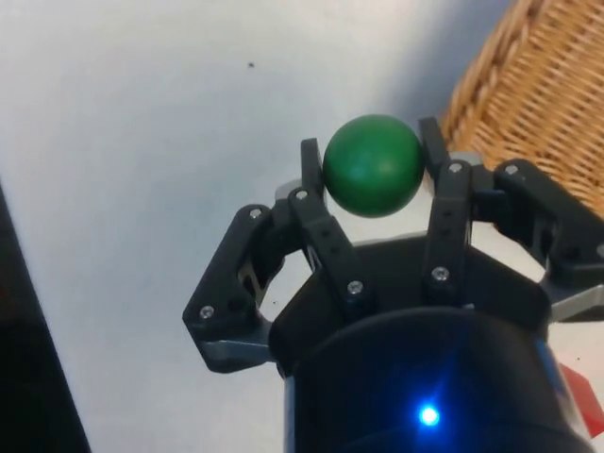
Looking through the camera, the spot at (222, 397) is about 50.8 centimeters away.
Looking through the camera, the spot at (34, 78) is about 34.4 centimeters away.
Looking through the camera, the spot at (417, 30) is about 32.4 centimeters away.
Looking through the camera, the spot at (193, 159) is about 37.3 centimeters away.
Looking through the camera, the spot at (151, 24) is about 32.4 centimeters away.
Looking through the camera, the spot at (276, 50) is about 33.2 centimeters away.
